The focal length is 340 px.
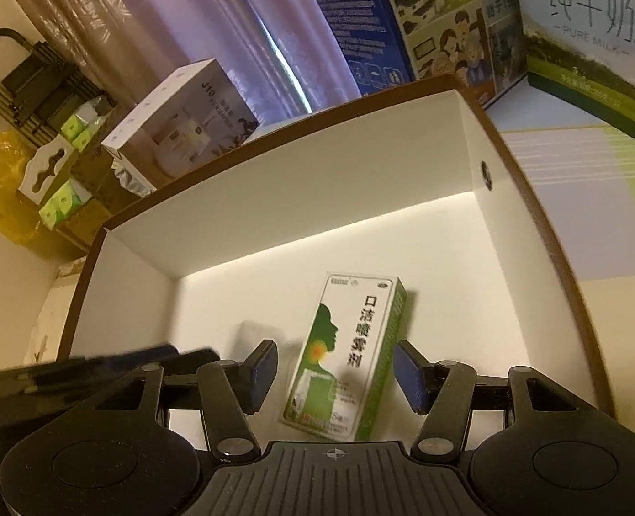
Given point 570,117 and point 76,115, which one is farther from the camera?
point 76,115

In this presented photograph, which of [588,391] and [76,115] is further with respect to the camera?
[76,115]

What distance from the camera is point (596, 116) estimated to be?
25.2 cm

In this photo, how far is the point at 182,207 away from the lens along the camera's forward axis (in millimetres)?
285

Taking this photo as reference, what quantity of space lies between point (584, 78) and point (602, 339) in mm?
264

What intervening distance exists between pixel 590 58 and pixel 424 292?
0.293m

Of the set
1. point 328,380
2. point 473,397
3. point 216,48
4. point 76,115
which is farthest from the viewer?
point 216,48

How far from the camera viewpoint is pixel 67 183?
83.3 cm

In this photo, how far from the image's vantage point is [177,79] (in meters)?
0.429

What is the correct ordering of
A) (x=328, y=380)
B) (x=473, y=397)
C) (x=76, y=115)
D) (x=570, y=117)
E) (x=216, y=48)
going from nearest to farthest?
(x=473, y=397) < (x=328, y=380) < (x=570, y=117) < (x=76, y=115) < (x=216, y=48)

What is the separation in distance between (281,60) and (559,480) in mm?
1427

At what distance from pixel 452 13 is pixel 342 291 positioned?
0.854 feet

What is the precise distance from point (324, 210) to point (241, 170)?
8.1 cm

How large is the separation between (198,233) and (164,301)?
0.342 feet

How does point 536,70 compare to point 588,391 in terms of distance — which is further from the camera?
point 536,70

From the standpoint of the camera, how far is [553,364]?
132mm

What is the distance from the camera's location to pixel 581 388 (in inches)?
3.66

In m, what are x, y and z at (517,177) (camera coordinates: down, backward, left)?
(-0.038, -0.137, -0.093)

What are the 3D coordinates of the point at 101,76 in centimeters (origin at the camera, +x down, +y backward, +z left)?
(-94.3, -133.1, 113.5)

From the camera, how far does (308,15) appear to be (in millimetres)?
1060

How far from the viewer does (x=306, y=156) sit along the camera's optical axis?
9.68 inches

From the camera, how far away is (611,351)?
16.1 cm

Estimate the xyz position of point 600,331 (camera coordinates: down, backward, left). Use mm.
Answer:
(50, -172, -194)
